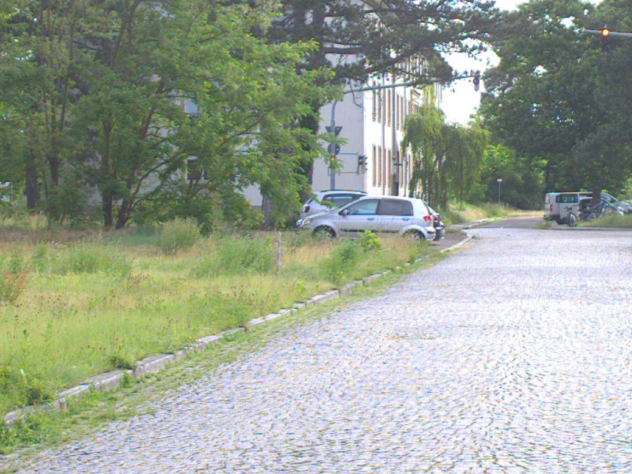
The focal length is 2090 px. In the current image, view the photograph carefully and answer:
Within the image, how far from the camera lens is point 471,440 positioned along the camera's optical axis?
12.4 metres

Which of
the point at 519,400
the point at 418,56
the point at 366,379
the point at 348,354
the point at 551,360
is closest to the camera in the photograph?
the point at 519,400

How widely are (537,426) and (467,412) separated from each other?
1340 mm

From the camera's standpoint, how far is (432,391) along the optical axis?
624 inches

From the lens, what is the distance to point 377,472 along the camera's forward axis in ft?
36.6

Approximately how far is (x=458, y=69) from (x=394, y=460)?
63866mm

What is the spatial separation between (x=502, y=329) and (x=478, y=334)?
29 centimetres

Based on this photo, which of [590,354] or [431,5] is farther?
[431,5]

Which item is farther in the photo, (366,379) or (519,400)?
(366,379)

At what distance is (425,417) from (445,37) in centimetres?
6083

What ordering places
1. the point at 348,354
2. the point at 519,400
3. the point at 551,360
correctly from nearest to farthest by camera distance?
the point at 519,400 → the point at 551,360 → the point at 348,354

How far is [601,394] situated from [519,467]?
4377mm

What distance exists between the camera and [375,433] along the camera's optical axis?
13.1 metres

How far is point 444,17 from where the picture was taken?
256 feet

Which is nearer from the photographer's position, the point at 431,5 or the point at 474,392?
the point at 474,392

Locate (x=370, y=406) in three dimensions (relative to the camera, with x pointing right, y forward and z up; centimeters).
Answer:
(39, 1491, -120)

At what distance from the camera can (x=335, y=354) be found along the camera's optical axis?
20.3 m

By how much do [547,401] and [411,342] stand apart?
632 cm

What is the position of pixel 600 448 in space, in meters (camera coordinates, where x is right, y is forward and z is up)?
(1.64, 11.96, -1.21)

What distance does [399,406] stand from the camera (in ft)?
48.7

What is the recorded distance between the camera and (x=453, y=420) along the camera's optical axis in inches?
531

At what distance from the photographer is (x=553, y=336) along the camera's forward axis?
22108 mm

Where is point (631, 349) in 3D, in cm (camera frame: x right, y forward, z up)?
(302, 1994, -107)
